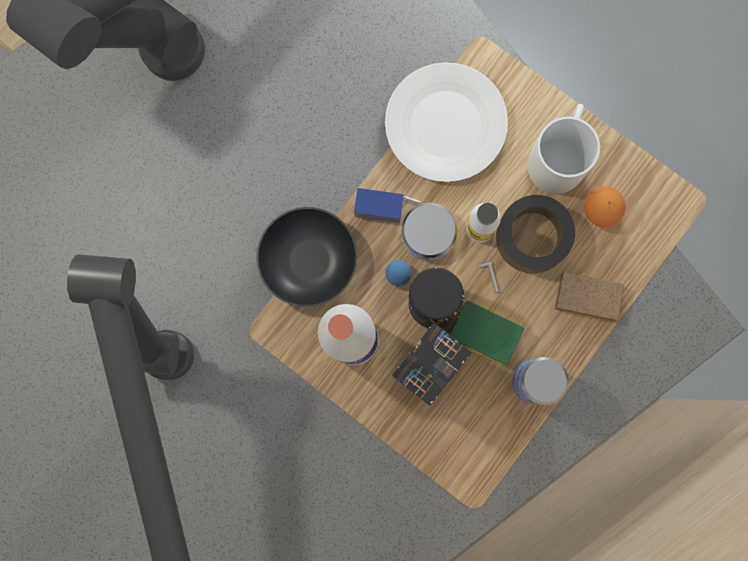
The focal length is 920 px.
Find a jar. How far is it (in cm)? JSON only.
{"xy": [435, 297], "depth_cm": 125.8}
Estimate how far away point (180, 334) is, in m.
1.397
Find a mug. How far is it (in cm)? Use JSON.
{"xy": [563, 153], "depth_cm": 142.7}
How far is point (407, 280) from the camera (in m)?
1.389
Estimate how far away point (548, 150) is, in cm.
142.9
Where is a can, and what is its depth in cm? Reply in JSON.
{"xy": [429, 231], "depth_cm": 138.8}
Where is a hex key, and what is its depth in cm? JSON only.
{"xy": [491, 274], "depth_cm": 140.6}
